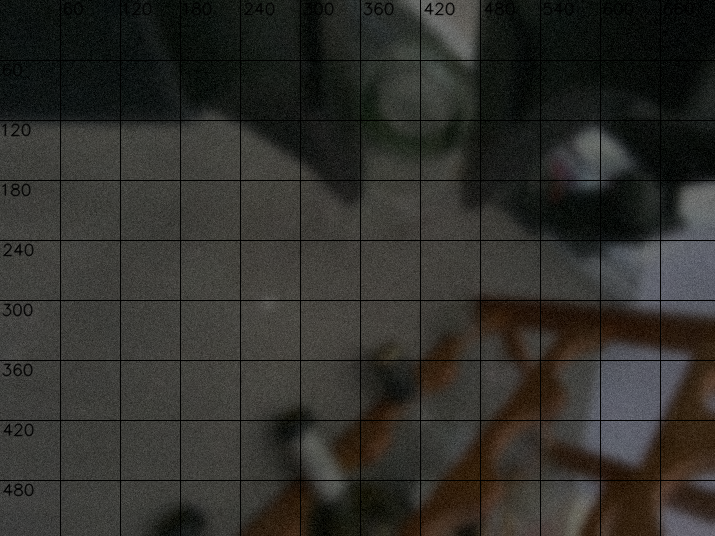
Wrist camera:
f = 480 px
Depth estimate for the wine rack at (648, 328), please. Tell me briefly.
Maybe 384 millimetres.

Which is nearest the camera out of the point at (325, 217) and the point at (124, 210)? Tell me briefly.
It's the point at (124, 210).

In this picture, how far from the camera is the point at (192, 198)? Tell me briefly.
332 millimetres or so.

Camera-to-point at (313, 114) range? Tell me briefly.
It's roughly 75 millimetres from the lens.

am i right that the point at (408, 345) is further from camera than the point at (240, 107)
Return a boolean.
True

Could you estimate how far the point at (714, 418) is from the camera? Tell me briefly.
That's 279 millimetres.

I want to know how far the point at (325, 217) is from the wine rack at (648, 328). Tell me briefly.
Around 286 millimetres.

